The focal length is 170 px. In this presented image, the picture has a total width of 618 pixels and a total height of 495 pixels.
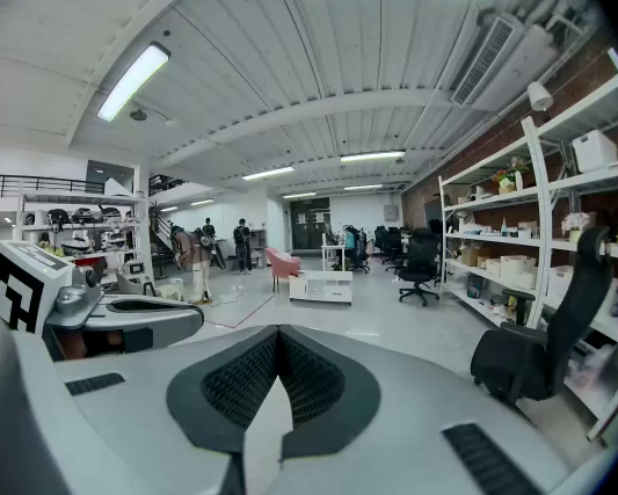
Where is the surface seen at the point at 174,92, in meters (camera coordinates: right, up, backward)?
(-1.518, 1.864, -1.243)

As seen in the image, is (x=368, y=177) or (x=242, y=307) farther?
(x=368, y=177)

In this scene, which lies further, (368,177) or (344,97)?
(368,177)

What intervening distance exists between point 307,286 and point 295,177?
3.607 meters

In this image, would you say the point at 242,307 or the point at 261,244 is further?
the point at 261,244

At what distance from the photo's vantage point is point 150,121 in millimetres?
1528

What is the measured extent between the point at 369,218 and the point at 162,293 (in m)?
5.825

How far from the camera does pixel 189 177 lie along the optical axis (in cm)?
358.5

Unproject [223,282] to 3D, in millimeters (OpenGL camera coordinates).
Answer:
(-2111, -889, -3970)

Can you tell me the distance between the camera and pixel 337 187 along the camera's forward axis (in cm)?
547.1

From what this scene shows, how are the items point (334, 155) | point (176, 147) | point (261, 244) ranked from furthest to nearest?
point (261, 244), point (334, 155), point (176, 147)

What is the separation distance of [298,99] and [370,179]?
13.656 ft

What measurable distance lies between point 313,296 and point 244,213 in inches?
143.29

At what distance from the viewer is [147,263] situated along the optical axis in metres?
2.457

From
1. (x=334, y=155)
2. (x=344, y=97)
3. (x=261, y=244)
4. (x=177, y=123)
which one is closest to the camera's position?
(x=177, y=123)

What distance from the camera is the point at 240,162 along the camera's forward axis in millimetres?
3698

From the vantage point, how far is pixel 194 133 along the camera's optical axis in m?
2.194

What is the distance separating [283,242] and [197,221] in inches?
118.47

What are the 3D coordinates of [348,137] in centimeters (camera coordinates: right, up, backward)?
(81.5, 210.4, -303.9)

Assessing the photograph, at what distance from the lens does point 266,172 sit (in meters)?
3.466

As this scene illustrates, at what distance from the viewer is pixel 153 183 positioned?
4.933 metres

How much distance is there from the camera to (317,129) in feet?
8.842

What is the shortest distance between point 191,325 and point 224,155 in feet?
13.312
